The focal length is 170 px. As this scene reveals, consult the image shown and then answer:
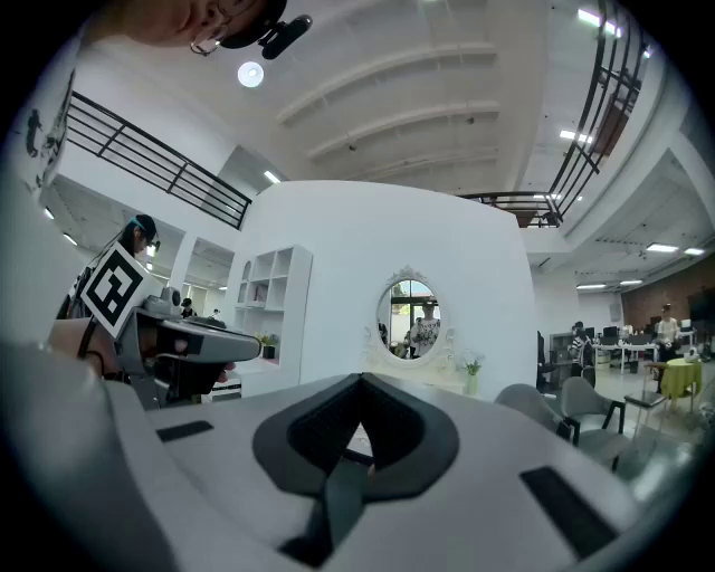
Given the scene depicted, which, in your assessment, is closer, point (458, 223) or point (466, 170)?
point (458, 223)

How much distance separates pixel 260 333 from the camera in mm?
1601

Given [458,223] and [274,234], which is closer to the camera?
[458,223]

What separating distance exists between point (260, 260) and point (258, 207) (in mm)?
1363

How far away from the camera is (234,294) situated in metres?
2.016

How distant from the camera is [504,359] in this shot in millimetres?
832

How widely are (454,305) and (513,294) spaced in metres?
0.427

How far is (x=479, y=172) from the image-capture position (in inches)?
119.21

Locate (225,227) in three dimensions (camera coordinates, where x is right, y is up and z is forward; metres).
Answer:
(-2.294, 1.038, 2.335)

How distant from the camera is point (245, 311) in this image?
1662mm

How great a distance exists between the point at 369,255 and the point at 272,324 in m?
1.168

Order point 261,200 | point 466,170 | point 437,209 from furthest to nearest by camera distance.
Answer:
point 466,170 → point 261,200 → point 437,209

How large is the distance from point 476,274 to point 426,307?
16.46 inches

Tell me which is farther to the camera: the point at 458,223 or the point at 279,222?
the point at 279,222

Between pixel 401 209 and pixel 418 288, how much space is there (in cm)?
69.5

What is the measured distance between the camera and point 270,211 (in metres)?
2.191

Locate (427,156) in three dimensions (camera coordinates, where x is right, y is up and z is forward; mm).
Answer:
(1526, 2979, 3110)

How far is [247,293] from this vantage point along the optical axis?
1.655 meters

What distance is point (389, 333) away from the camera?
114.8 cm

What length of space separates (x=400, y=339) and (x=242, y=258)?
94.59 inches

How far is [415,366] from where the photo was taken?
3.338 feet

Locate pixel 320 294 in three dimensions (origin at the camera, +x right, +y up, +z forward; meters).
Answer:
(-0.348, -0.054, 1.449)

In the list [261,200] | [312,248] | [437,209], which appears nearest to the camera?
[437,209]
